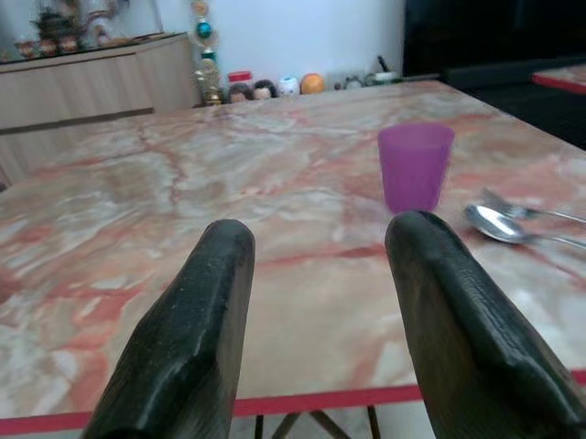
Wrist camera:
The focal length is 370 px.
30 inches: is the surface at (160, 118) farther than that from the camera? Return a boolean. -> True
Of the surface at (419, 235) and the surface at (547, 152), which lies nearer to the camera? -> The surface at (419, 235)
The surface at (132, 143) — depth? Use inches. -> 30.8 inches
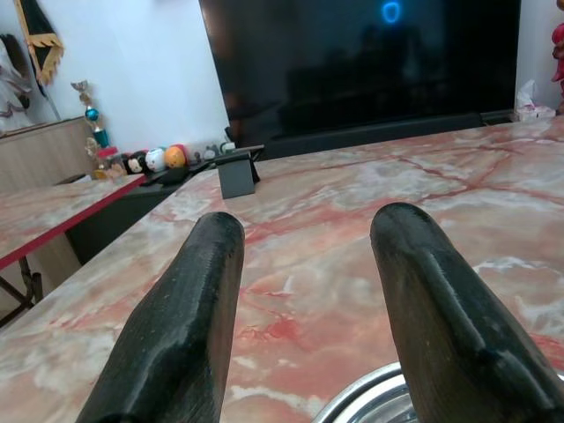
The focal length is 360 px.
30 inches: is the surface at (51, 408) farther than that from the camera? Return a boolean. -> False
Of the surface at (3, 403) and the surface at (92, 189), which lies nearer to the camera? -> The surface at (3, 403)
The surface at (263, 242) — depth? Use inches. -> 19.0 inches
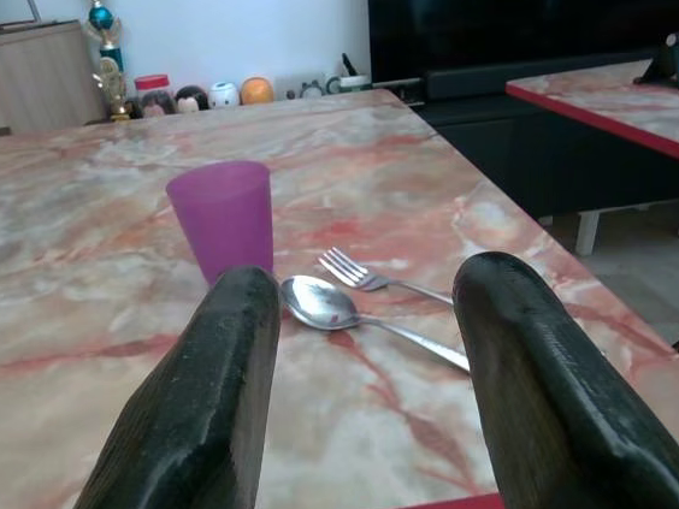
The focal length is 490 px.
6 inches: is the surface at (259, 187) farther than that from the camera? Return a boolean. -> True
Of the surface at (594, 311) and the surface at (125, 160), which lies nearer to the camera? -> The surface at (594, 311)
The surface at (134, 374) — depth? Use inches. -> 11.8 inches
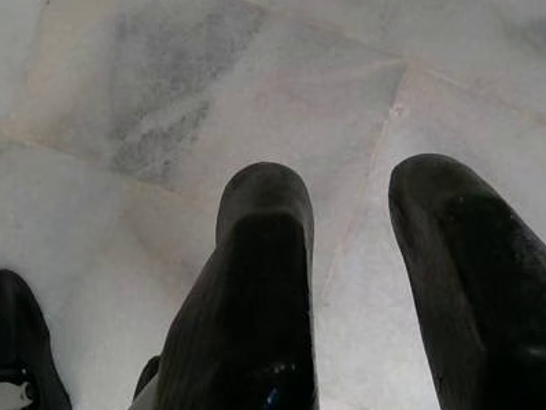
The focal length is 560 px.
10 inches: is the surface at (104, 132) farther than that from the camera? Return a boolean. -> True
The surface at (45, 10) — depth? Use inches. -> 26.3 inches
